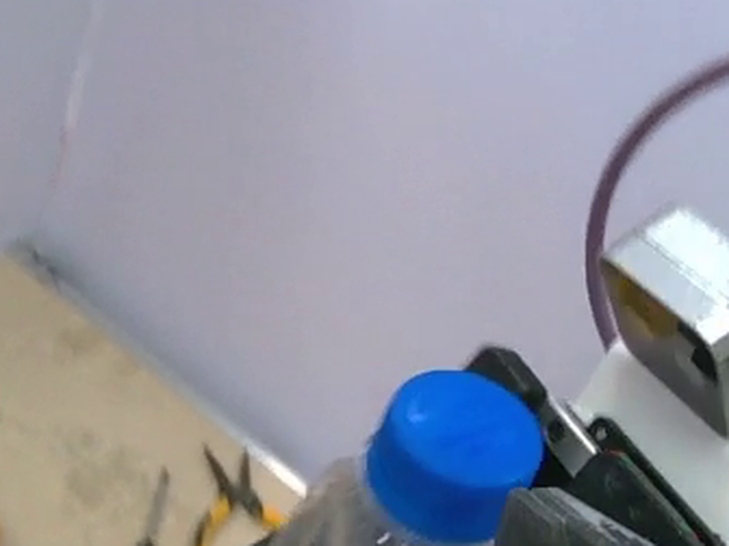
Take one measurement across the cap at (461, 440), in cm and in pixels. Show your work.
True size ≈ 3.1 cm
Edge pixels: (408, 530), (495, 385)
Size in the image = √((495 − 408)² + (530 − 385)²) = 169 px
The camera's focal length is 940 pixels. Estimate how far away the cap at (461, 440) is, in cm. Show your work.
Distance from the camera = focal length × true size / size in the image = 940 × 3.1 / 169 = 17.2 cm
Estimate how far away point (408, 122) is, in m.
0.774
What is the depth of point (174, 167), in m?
0.932
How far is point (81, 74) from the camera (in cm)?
96.2
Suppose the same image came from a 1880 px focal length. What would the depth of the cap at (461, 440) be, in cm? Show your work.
Distance from the camera = focal length × true size / size in the image = 1880 × 3.1 / 169 = 34.5 cm
